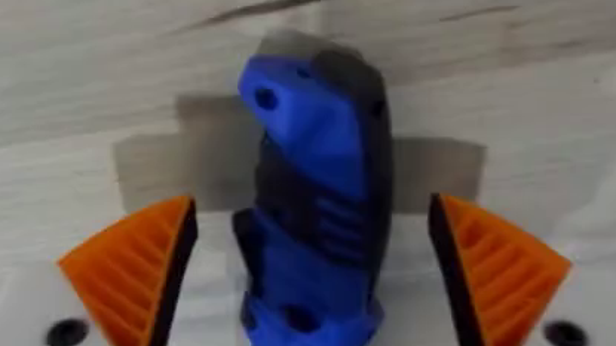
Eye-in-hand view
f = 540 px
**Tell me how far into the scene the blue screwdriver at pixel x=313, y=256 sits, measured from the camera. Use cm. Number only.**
18.3

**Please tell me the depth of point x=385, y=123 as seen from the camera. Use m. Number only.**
0.182

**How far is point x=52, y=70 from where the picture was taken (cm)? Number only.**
18.8

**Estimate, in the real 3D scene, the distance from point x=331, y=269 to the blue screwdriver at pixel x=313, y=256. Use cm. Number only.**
0.8

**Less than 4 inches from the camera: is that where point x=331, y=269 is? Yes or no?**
no

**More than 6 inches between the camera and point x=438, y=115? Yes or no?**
yes

